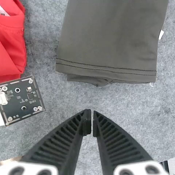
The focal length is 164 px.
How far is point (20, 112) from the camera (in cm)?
15.5
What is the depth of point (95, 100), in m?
0.284
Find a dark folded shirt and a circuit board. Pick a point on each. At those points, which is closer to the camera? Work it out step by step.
Dark folded shirt: at (110, 36), depth ≈ 25.3 cm
Circuit board: at (17, 100), depth ≈ 15.3 cm
Depths: 15.3 < 25.3
Answer: circuit board
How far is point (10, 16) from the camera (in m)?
0.210
